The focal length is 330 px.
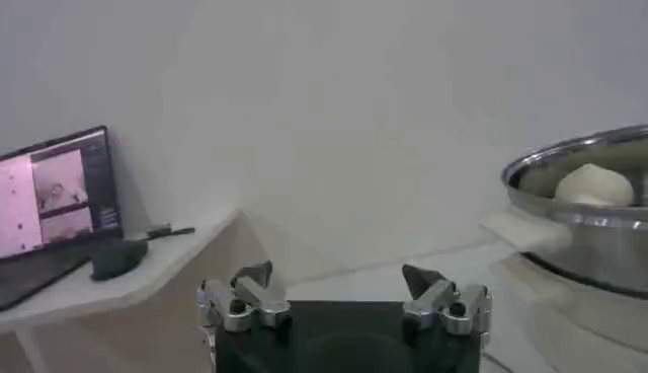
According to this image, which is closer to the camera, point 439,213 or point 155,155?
point 439,213

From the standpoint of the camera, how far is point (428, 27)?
2.008ft

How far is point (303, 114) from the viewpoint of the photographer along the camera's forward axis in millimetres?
680

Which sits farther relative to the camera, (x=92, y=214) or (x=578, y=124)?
(x=92, y=214)

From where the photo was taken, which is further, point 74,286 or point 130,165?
point 130,165

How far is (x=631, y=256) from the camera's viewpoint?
252 millimetres

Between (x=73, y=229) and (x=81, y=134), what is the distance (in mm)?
211

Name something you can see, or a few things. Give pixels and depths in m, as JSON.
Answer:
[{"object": "steamer", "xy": [596, 253], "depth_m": 0.271}]

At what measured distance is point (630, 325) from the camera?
10.79 inches

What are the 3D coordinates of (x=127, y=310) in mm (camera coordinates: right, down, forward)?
(-495, 314, 842)

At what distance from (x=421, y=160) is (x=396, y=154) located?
0.052 meters

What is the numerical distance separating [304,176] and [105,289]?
40.0 cm

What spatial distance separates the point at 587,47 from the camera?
582mm

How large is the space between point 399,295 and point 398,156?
0.268m

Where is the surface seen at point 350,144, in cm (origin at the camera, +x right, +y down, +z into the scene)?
(5.9, -8.7, 68.2)

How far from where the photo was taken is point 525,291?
327 millimetres

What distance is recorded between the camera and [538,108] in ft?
2.029

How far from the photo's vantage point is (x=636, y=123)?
600 mm
